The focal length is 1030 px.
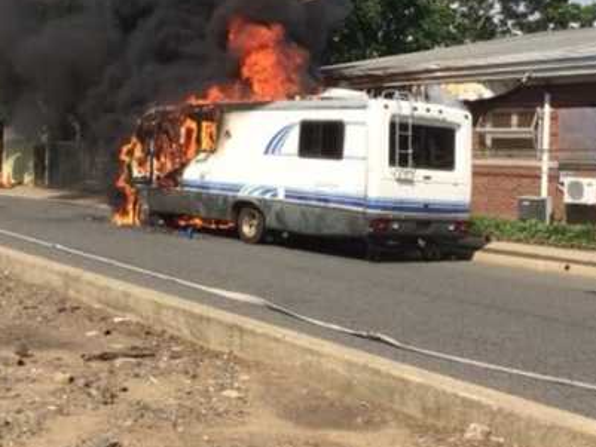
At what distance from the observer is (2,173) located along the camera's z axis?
36.5 m

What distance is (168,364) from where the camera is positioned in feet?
21.7

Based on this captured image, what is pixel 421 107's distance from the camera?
15153 mm

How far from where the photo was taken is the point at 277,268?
1348 cm

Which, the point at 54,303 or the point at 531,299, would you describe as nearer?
the point at 54,303

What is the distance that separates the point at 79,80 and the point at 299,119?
36.1ft

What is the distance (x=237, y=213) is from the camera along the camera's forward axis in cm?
1729

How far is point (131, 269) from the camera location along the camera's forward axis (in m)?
12.3

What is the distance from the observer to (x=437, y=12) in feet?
119

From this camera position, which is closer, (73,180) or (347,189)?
(347,189)

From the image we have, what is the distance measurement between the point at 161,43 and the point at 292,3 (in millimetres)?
3310

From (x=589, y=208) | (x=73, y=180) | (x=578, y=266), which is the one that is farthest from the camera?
(x=73, y=180)

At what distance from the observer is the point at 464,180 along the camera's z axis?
52.1ft

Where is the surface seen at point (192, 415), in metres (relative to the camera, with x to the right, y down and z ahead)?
(-0.54, 0.99, 5.35)

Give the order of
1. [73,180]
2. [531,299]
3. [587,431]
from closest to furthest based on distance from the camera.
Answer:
[587,431]
[531,299]
[73,180]

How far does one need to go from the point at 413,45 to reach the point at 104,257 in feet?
69.7

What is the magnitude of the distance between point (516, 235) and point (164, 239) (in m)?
5.89

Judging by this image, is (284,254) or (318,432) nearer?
(318,432)

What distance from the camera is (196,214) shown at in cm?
1809

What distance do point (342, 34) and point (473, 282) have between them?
1658cm

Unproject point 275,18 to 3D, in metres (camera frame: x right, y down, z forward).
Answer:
(-0.49, -4.49, 22.37)

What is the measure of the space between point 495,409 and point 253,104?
12.1 metres

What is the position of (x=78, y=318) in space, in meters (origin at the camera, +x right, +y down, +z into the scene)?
(-1.78, 0.77, 8.34)
